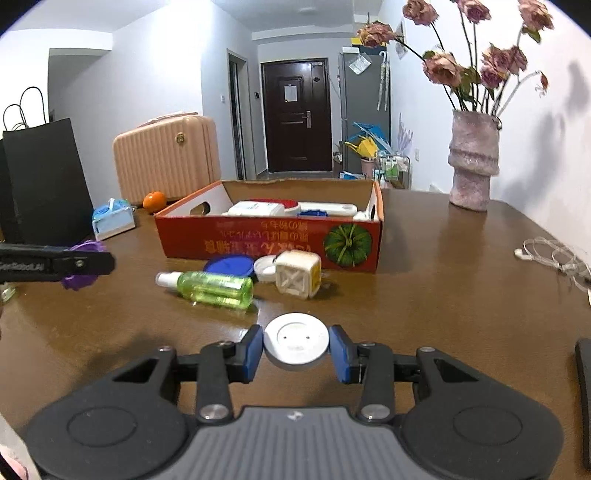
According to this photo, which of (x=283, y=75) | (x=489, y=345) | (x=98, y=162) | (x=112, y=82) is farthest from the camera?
(x=283, y=75)

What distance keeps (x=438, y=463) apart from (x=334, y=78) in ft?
16.43

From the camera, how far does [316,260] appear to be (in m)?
0.29

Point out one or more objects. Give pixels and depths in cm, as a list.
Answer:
- printed cardboard box (270, 243): 35.0 cm
- translucent green plastic bottle (214, 288): 28.4 cm
- glossy wooden table (424, 280): 31.7 cm

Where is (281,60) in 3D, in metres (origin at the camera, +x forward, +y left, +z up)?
(3.756, 0.255, 3.564)

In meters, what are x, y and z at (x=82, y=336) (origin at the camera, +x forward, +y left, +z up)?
(0.246, 0.253, -0.083)

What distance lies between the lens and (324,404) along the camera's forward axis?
0.601 ft

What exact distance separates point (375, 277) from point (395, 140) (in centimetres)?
260.4

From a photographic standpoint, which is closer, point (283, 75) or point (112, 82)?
point (112, 82)

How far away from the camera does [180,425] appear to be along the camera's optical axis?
0.05 metres

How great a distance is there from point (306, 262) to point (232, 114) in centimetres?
370.6

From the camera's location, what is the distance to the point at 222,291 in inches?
11.06

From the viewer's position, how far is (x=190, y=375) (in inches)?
3.37

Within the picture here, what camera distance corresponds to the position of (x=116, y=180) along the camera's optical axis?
2.93 m

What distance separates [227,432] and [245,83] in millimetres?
4561

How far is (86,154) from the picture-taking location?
276.0cm

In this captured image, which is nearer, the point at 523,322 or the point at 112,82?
the point at 523,322

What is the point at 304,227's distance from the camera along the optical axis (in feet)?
1.07
